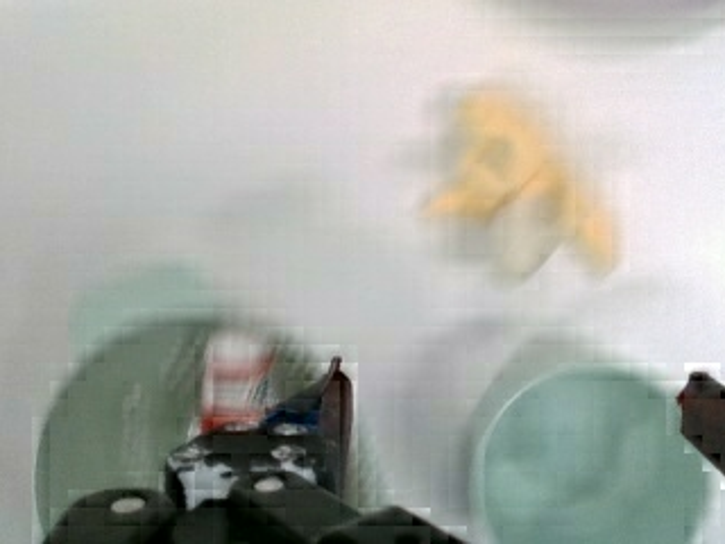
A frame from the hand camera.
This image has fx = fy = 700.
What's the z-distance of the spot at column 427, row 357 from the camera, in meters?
I'd estimate 0.408 meters.
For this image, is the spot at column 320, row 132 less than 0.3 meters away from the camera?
No.
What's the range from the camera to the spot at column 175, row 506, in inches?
Maybe 4.0 inches.
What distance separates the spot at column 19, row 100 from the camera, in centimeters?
40.8 centimeters.
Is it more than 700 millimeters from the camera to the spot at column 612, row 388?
No.
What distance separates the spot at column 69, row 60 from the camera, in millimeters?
The depth is 409 millimeters.
